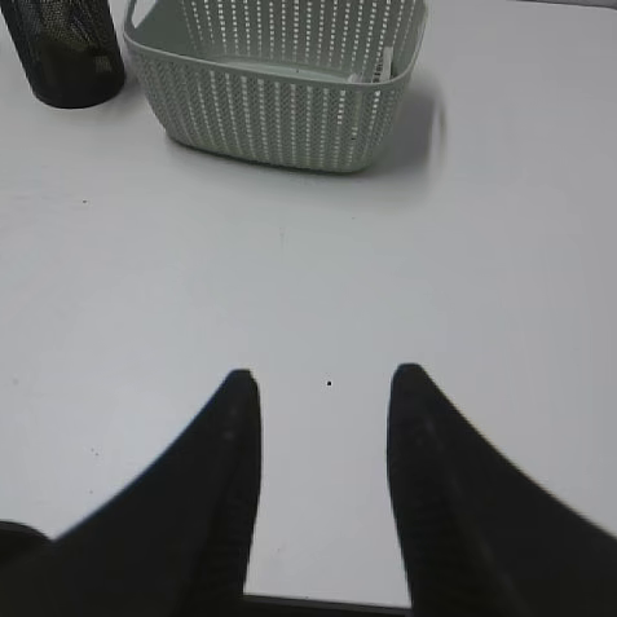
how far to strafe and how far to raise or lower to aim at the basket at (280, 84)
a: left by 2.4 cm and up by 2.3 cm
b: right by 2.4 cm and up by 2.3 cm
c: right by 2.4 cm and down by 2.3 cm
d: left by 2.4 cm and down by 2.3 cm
a
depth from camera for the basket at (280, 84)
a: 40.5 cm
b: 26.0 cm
a
